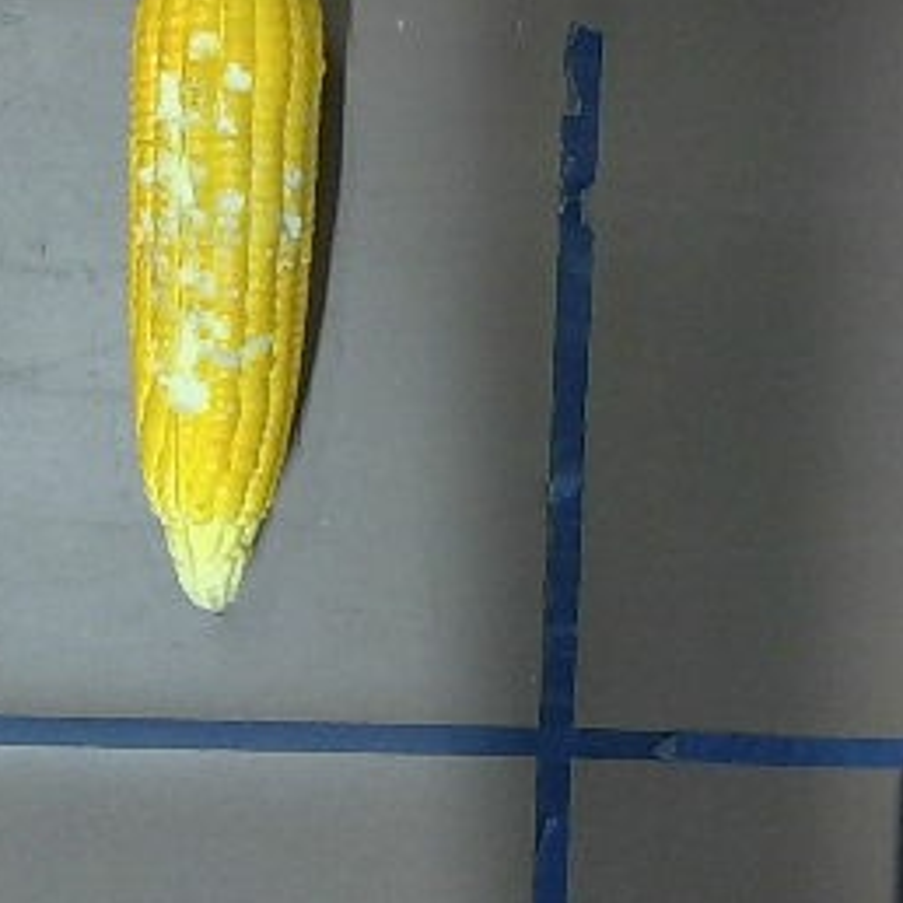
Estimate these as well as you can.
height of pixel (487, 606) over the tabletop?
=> 0.000 metres
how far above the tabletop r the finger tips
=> 0.305 metres
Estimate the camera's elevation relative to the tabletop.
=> 0.448 metres
